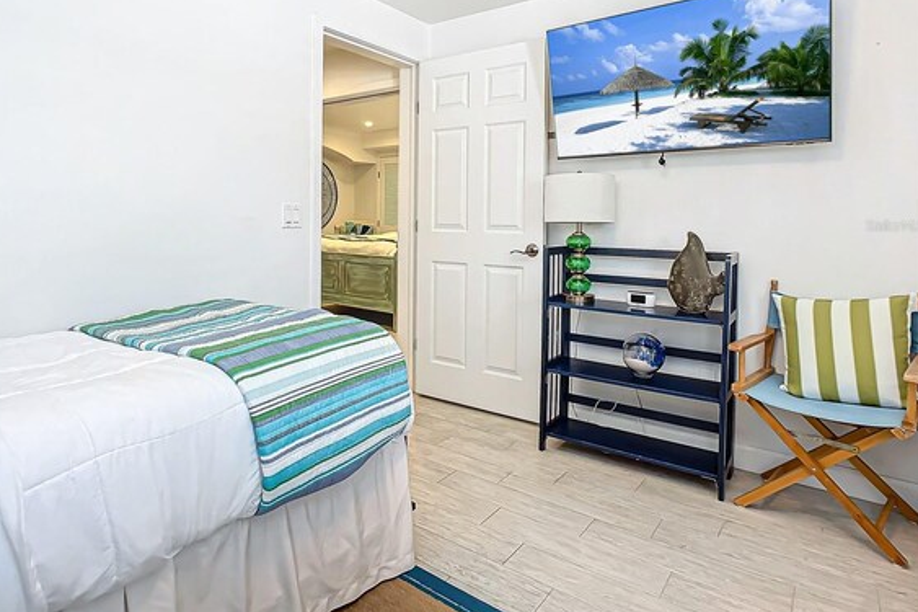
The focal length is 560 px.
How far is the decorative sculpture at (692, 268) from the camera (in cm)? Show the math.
Opposite edges: (692, 232), (692, 315)
Real size: about 38.5 cm
Size in pixels = 315 - 232 = 83 px
Depth = focal length * real size / size in pixels = 560 * 38.5 / 83 = 259.8 cm
